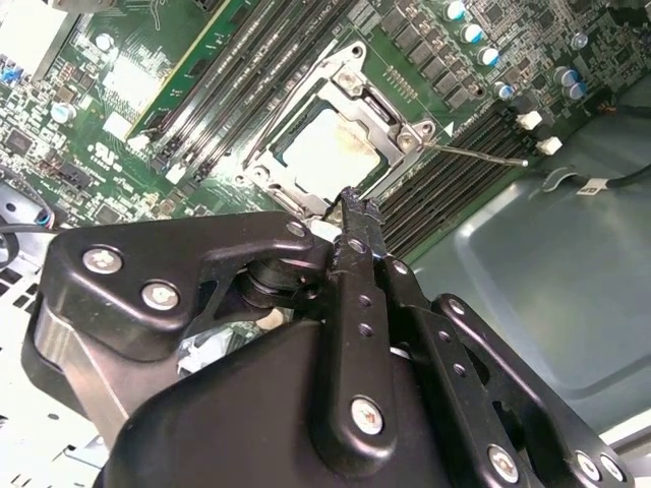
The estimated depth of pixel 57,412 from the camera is 8.3 in.
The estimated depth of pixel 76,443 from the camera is 8.9 in.
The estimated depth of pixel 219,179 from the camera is 9.2 in.
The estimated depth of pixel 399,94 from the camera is 8.4 in.
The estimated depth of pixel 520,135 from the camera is 8.6 in.
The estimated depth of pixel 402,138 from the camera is 8.6 in.
